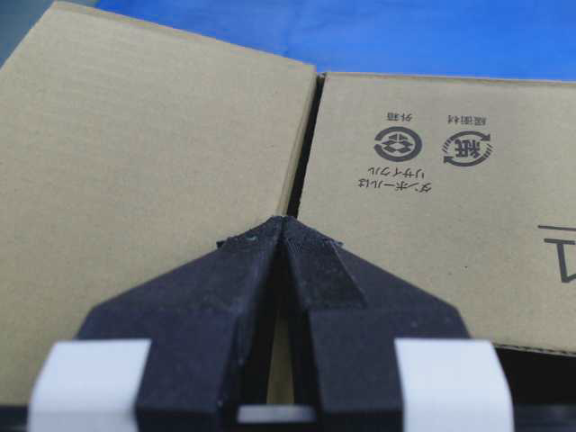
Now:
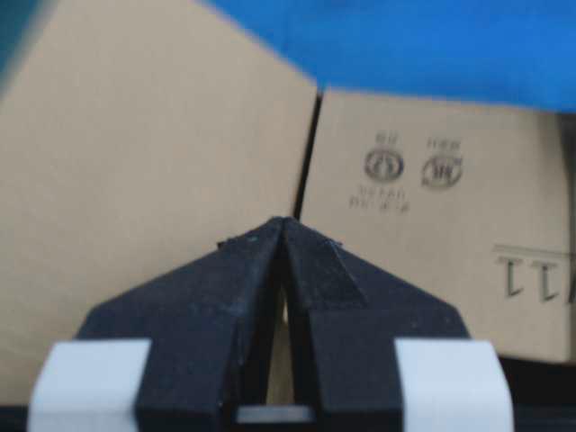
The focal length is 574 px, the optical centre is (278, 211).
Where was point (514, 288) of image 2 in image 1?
[569, 271]
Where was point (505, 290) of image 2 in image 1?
[558, 274]
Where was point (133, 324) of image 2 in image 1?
on the gripper
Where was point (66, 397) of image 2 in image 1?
on the gripper
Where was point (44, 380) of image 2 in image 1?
on the gripper
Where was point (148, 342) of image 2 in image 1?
on the gripper
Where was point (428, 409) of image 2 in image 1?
on the gripper
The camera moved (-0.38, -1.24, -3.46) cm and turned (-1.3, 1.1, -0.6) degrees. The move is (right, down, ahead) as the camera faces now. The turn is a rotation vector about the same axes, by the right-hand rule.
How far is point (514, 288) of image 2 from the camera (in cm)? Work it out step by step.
In image 1: (569, 271)
Lens distortion: small
Corrected for the turn = (569, 271) rotated by (1.3, -1.1, 0.6) degrees = (554, 260)
Disparity in x = 554 - 514 = 40 px
Pixels from centre = 554 - 278 = 276 px
Depth = (focal length · move right - pixels from centre · move ahead) / disparity = (574 · (-0.38) - 276 · (-3.46)) / 40 = (-218.12 - (-954.96)) / 40 = 736.84 / 40 = 18.4 cm
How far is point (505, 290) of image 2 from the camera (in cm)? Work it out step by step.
In image 1: (558, 274)
Lens distortion: small
Corrected for the turn = (558, 274) rotated by (1.3, -1.1, 0.6) degrees = (543, 263)
Disparity in x = 543 - 505 = 38 px
Pixels from centre = 543 - 278 = 265 px
Depth = (focal length · move right - pixels from centre · move ahead) / disparity = (574 · (-0.38) - 265 · (-3.46)) / 38 = (-218.12 - (-916.9)) / 38 = 698.78 / 38 = 18.4 cm
